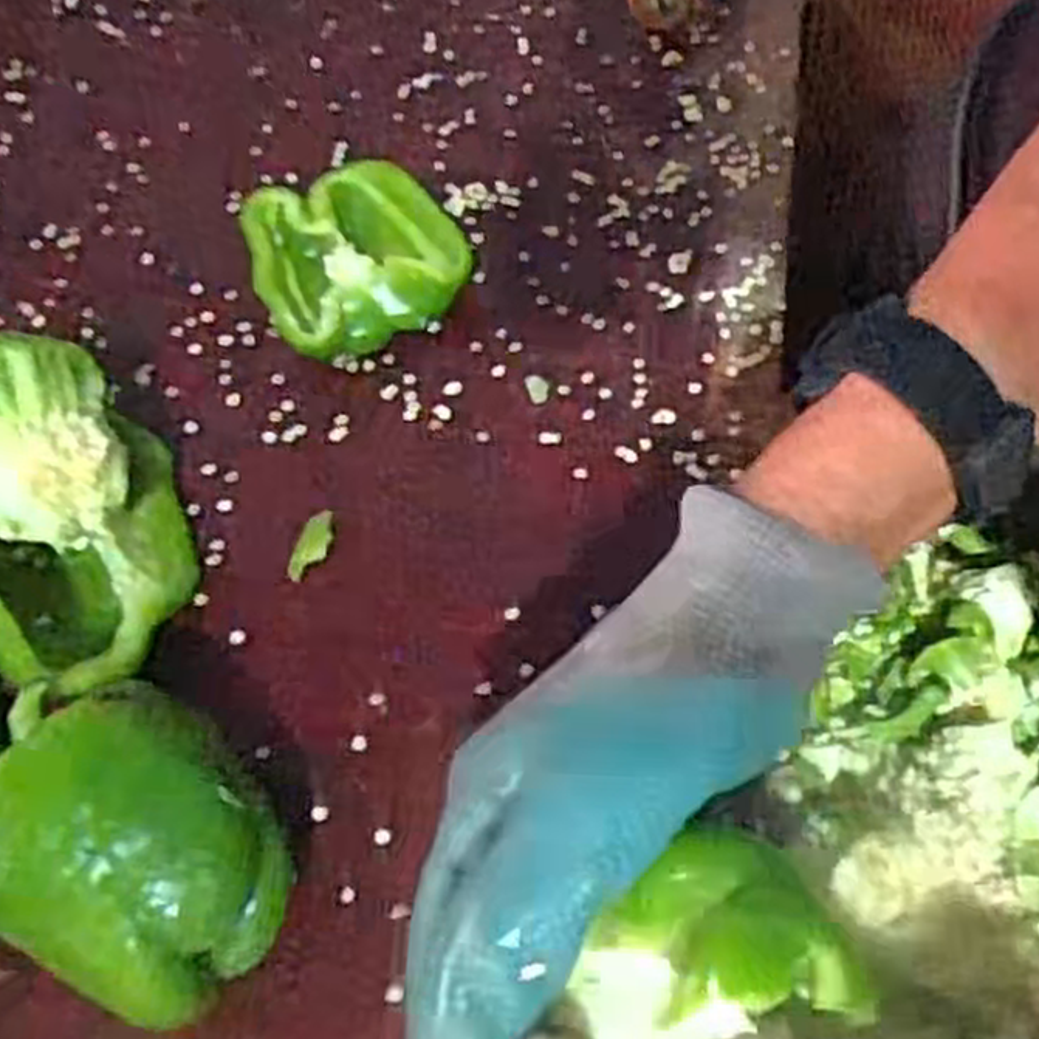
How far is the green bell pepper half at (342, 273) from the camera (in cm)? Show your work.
Edges: (253, 291), (463, 230)
Physical size ≈ 8.4 cm
Apparent size = √((463 - 253)² + (291 - 230)²) = 219 px
Focal length ≈ 1220 px
Depth = focal length × physical size / apparent size = 1220 × 8.4 / 219 = 46.8 cm
